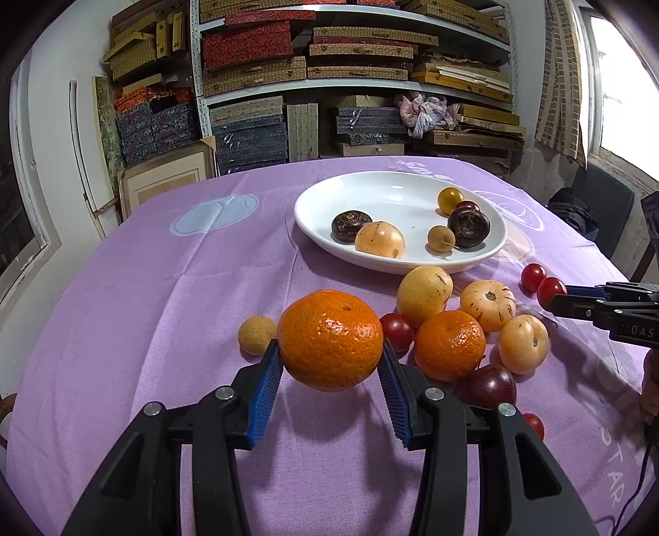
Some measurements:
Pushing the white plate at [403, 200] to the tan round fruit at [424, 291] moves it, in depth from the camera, closer
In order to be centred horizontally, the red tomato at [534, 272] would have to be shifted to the left.
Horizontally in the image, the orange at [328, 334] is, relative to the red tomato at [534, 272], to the left.
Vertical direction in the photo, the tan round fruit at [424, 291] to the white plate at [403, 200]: up.
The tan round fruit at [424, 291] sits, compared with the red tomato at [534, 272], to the left in the photo.
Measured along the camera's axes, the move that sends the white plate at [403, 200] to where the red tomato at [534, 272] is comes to 9.2 cm to the right, 11.5 cm down and 16.8 cm back.
